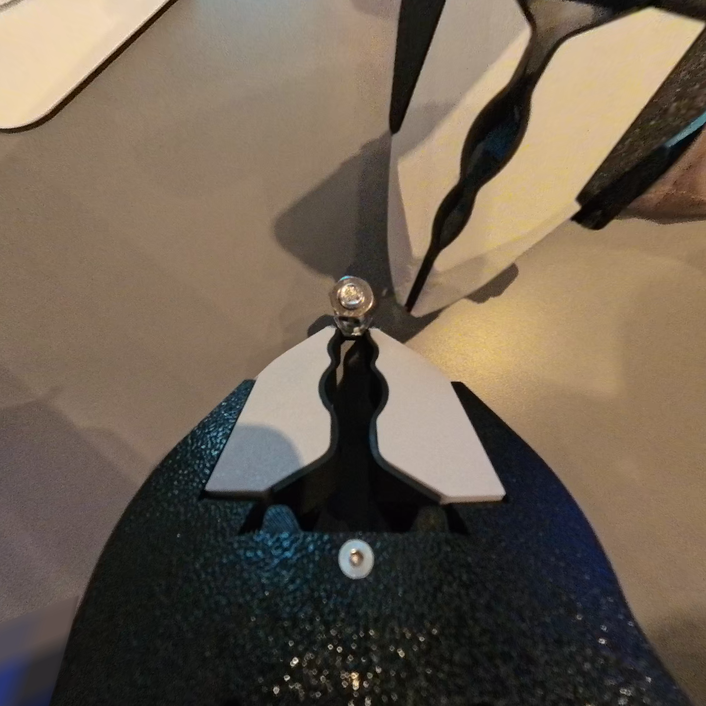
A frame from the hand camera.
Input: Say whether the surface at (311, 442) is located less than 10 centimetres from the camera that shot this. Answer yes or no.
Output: yes
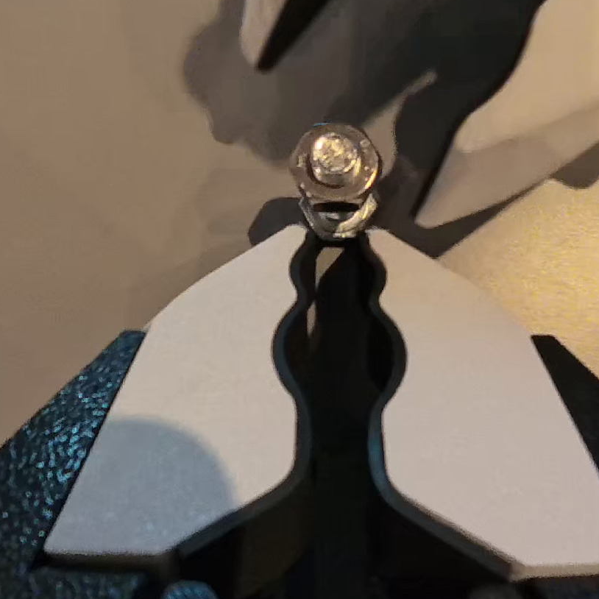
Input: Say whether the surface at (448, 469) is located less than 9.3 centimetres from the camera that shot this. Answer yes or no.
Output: yes
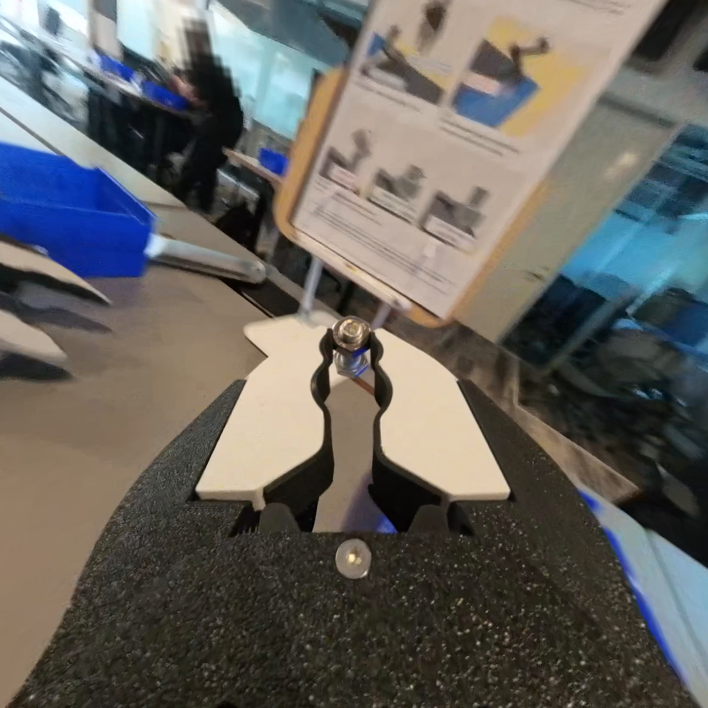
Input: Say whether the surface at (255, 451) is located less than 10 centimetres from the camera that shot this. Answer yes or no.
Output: yes
